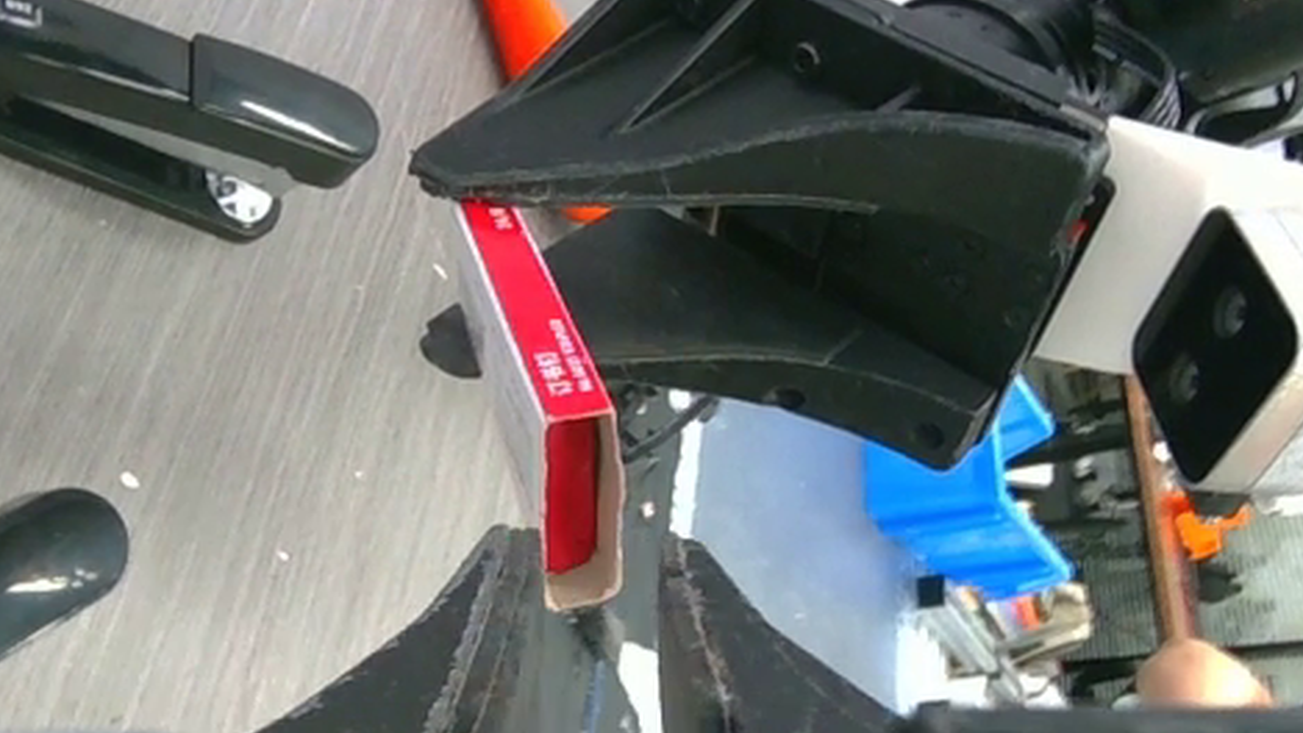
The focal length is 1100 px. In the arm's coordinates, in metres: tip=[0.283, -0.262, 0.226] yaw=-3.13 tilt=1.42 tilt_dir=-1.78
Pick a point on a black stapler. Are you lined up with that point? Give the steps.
Black stapler: at (201, 129)
Going straight down, the gripper lands at: (9, 673)
Error right in the picture ~ 0.027 m
Error up in the picture ~ 0.165 m
Picture right, in the arm's axes = (cos(yaw), sin(yaw)) = (cos(-3.13), sin(-3.13)) = (-1.000, -0.012)
Picture up, in the arm's axes = (-sin(yaw), cos(yaw)) = (0.012, -1.000)
Move = error right * picture right + error up * picture up = 0.027 * (-1.000, -0.012) + 0.165 * (0.012, -1.000) = (-0.025, -0.165) m
New position = tip + move = (0.283, -0.262) + (-0.025, -0.165) = (0.258, -0.427) m
Distance to move = sqrt((-0.025)**2 + (-0.165)**2) = 0.167 m
Lined up (within 0.02 m)? 0.167 >= 0.02, so no
